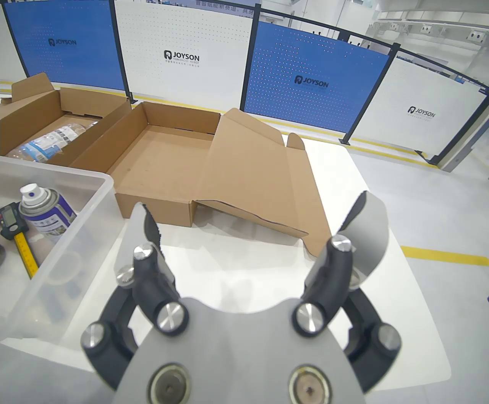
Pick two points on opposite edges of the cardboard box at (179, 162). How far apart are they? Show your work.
True size ≈ 48.3 cm
Edges: (91, 145), (317, 190)
Size in pixels = sqrt((317 - 91)^2 + (190 - 145)^2) = 230 px
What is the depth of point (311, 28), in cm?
185.5
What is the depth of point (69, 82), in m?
2.287
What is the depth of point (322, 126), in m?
2.480
